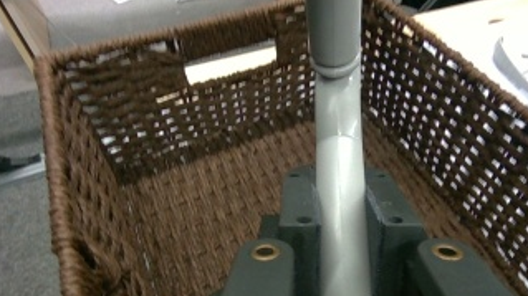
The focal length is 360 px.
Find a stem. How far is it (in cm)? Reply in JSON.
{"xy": [338, 187], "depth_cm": 9.5}
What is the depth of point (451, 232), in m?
0.29
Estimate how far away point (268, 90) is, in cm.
33.1
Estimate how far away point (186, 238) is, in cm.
27.3
